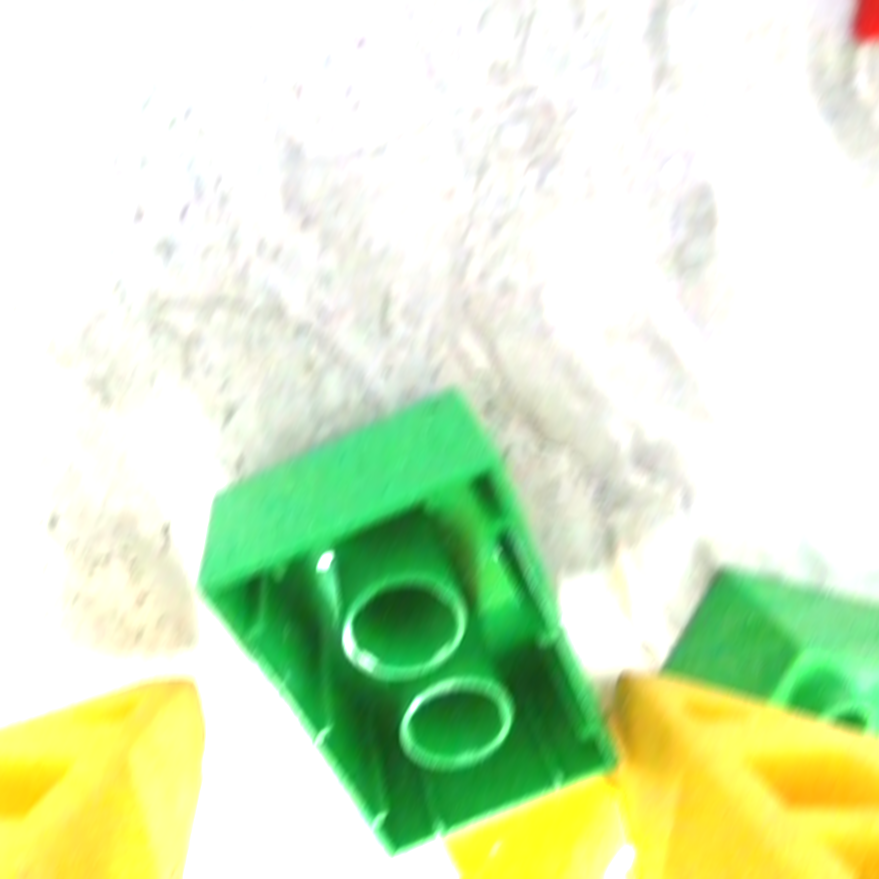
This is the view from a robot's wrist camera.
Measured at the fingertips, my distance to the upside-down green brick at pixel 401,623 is 1.8 cm.
